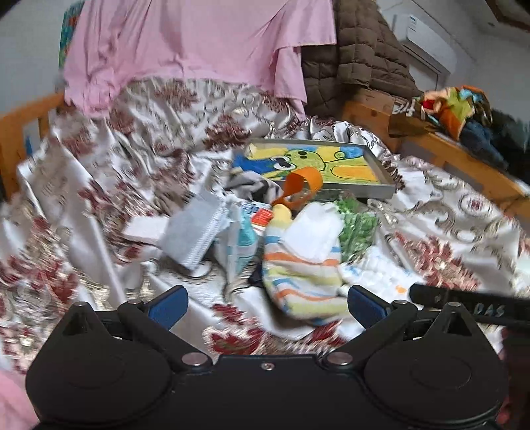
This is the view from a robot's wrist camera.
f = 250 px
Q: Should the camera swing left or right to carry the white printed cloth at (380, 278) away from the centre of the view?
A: left
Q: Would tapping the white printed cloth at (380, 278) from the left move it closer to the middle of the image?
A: no
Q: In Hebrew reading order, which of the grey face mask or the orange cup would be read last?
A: the grey face mask
